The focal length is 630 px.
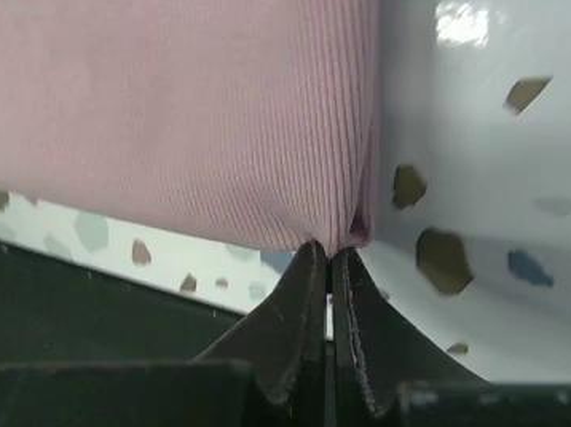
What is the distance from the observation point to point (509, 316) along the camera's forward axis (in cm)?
14.9

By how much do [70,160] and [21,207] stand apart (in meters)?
0.06

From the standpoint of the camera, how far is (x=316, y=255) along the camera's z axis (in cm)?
13.5

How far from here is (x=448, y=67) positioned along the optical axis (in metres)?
0.13

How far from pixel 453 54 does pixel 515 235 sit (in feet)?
0.14

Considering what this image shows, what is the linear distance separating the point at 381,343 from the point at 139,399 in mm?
58

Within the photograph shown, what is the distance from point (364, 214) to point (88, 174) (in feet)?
0.30

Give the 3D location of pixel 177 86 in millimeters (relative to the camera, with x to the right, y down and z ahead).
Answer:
(-27, -32, 160)

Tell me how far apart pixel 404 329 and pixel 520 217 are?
0.06 m

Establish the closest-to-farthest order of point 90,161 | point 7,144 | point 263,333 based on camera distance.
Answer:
point 263,333, point 90,161, point 7,144

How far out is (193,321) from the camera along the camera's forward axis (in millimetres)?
214

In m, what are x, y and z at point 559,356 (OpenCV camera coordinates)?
(0.066, 0.034, 0.147)

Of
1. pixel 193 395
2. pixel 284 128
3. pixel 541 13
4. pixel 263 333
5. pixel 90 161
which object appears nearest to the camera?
pixel 193 395

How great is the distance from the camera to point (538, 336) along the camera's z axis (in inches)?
5.80

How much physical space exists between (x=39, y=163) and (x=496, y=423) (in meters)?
0.20

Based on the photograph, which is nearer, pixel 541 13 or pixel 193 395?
pixel 193 395

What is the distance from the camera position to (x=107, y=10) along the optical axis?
0.16 metres

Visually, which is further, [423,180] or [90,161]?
[90,161]

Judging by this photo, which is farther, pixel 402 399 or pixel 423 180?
pixel 423 180

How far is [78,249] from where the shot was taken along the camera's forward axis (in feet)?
0.77

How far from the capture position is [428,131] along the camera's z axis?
0.455 feet

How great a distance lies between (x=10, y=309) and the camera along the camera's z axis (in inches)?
10.87

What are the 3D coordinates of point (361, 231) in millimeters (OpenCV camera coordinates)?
(18, 4, 145)
